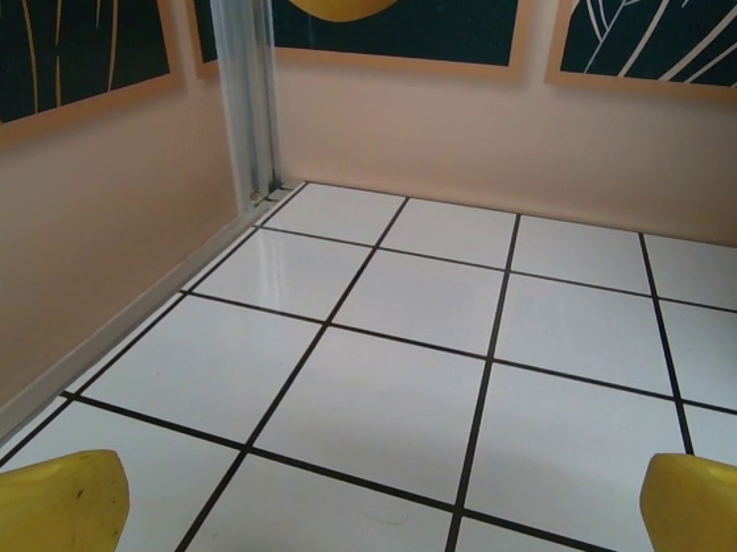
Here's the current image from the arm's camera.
1. nearer the camera? the spot at (351, 330) or the spot at (394, 5)
The spot at (351, 330)
2. nearer the camera? the spot at (252, 293) or the spot at (466, 213)
The spot at (252, 293)
3. nearer the camera? the spot at (132, 419) or the spot at (148, 89)
The spot at (132, 419)
4. How long would a straight line from the spot at (252, 293) to the spot at (535, 99) be?
29.0 centimeters
5. What is the depth value of the spot at (535, 99)?
44.6 centimeters
